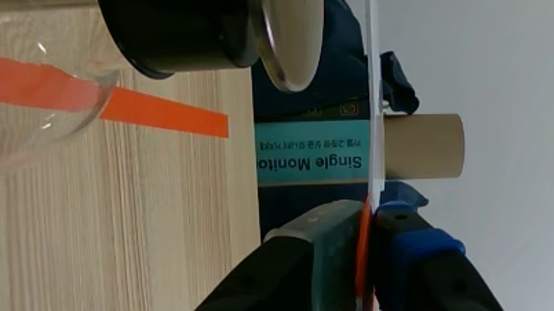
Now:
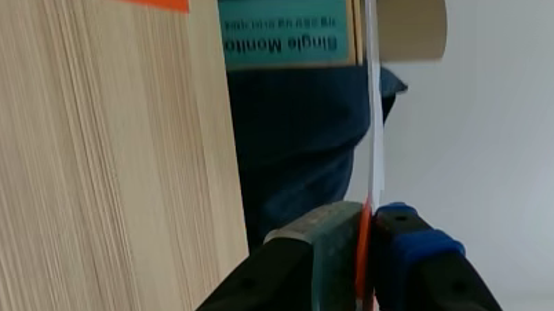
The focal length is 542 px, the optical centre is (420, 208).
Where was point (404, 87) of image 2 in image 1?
[425, 201]
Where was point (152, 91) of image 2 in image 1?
[189, 208]
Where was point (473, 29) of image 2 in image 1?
[492, 145]
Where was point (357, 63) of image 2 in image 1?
hidden
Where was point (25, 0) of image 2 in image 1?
[91, 134]
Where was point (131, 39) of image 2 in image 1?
[175, 162]
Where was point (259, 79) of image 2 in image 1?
[288, 194]
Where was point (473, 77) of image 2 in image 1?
[493, 190]
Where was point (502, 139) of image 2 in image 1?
[523, 249]
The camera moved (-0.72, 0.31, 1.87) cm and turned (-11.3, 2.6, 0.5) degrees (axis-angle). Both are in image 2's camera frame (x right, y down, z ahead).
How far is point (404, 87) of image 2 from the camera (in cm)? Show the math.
Same point in image 1: (425, 201)
Lens distortion: small
With the camera's turn undone = (425, 201) rotated by (11.3, -2.6, -0.5) degrees = (400, 92)
Shift in y = 92 − 87 = 5 px, too small to triangulate
Depth by eye ≈ 71.0 cm
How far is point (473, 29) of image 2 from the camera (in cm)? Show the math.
Same point in image 1: (492, 145)
Lens distortion: small
With the camera's turn undone = (492, 145) rotated by (11.3, -2.6, -0.5) degrees = (469, 33)
Shift in x = 469 − 473 = -4 px, too small to triangulate
Depth by eye ≈ 114.8 cm
